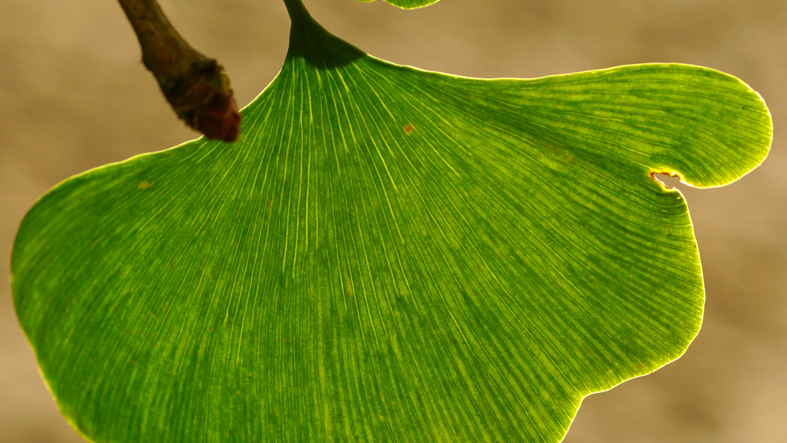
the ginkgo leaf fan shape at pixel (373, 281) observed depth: 6.4 cm
